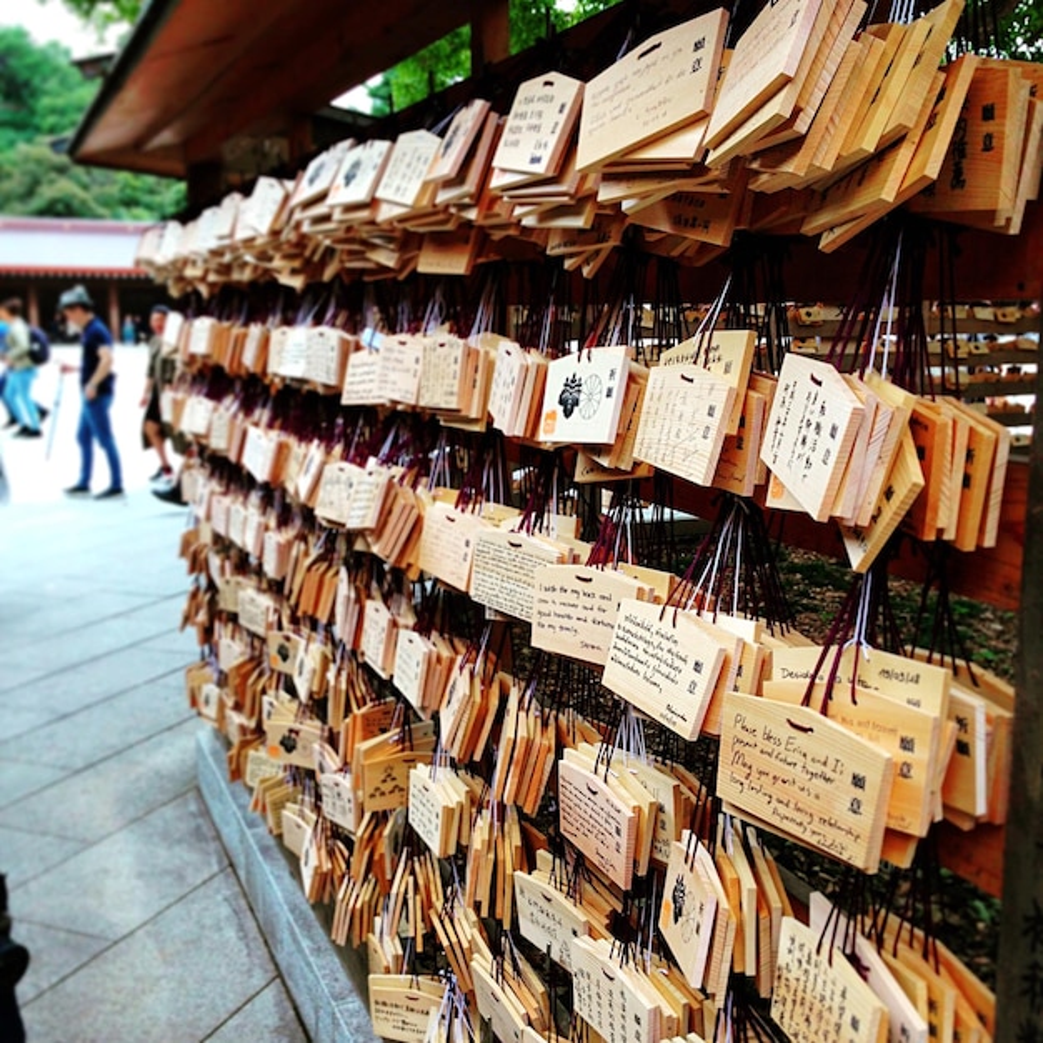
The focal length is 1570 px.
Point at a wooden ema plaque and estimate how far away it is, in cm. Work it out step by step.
Pixel: (805, 778)
Endpoints: (722, 720), (882, 833)
Size in the image = √((882 − 722)² + (833 − 720)²) = 196 px
Real size ≈ 14.4 cm
Distance from the camera = focal length × real size ÷ size in the image = 1570 × 14.4 ÷ 196 = 115.3 cm
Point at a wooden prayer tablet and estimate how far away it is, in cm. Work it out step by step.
Pixel: (870, 675)
Endpoints: (772, 657), (948, 688)
Size in the image = √((948 − 772)² + (688 − 657)²) = 179 px
Real size ≈ 12.9 cm
Distance from the camera = focal length × real size ÷ size in the image = 1570 × 12.9 ÷ 179 = 113.1 cm
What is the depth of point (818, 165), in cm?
110.8
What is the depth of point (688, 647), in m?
1.264
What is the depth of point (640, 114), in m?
1.259
